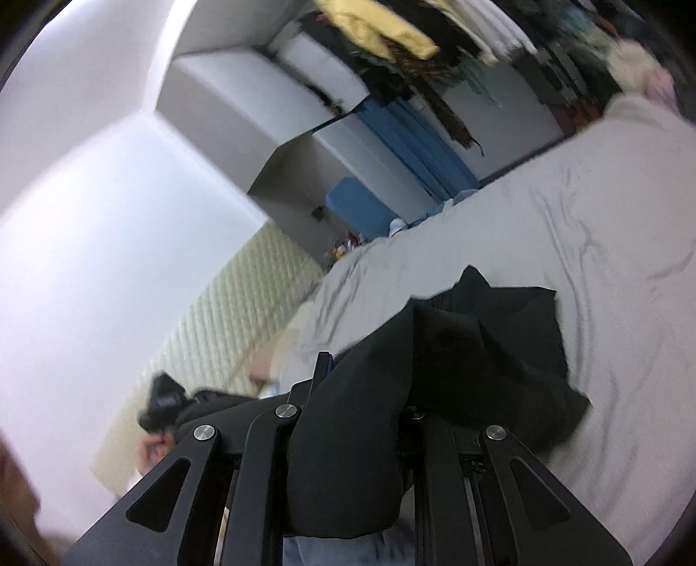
- How far does the camera sit from pixel (415, 267)?
- 87.0 cm from the camera.
- Give me the depth of pixel (503, 193).
- Estimated at 72.0 cm.
- depth of pixel (164, 276)
- 120.6 cm from the camera.
- Pixel (270, 372) and pixel (514, 146): how much farther off is the second one?
- Depth difference is 63.7 cm.
- Tell me the distance between pixel (270, 372) and pixel (567, 288).
- Estimated: 106.0 cm.
- If I'm looking through this camera, how far away is pixel (567, 288)?
- 35.3 cm or so.
- Estimate how far from the lens pixel (300, 238) is.
- 172.3 cm.
- What is the distance between pixel (300, 238) and pixel (503, 193), measured point to point?
- The distance is about 129.1 cm.
